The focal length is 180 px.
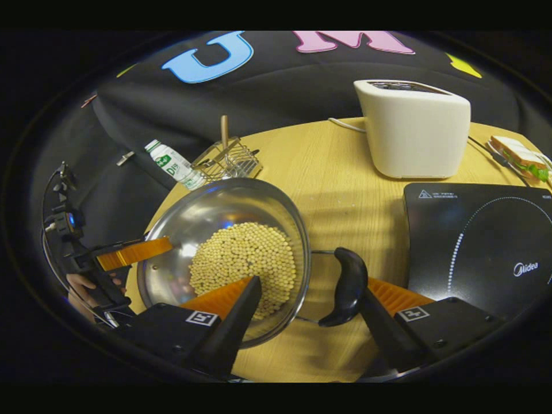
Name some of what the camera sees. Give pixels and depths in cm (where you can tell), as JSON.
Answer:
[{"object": "pot", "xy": [220, 230]}, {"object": "sandwich", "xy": [519, 158]}, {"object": "table", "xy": [335, 173], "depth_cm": 26.8}]

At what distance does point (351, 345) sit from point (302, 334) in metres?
0.054

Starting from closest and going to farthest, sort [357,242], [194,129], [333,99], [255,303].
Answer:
[255,303] < [357,242] < [333,99] < [194,129]

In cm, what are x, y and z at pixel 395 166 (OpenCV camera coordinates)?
(15.0, -6.4, 17.9)

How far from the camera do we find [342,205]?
0.224 meters

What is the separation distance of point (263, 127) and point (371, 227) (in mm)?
589

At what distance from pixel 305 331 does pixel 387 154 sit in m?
0.257

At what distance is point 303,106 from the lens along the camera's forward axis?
47.3 centimetres

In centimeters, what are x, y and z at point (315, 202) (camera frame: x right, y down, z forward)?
(5.7, -0.8, 24.9)

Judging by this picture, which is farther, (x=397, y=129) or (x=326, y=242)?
(x=326, y=242)

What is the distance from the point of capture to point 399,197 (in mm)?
188

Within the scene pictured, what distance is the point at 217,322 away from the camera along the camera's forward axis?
0.066m

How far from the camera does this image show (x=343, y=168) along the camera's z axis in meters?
0.267

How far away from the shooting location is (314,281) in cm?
17.5

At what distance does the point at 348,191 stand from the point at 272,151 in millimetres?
250

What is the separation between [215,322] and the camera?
65 mm

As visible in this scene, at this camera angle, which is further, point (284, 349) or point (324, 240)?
point (324, 240)

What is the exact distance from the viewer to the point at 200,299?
0.095 m
